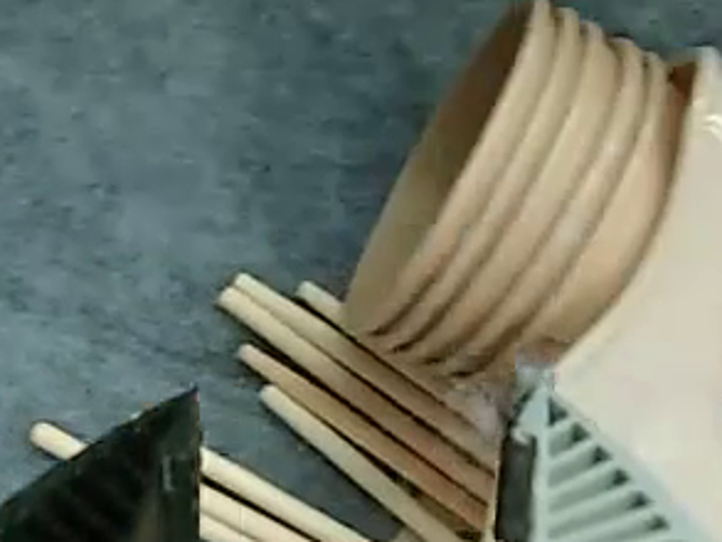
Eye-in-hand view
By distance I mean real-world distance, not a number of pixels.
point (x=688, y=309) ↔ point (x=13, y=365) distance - 149 mm
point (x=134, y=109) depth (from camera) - 256 mm
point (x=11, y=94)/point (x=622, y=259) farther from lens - point (x=11, y=94)
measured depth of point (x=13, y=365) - 255 mm
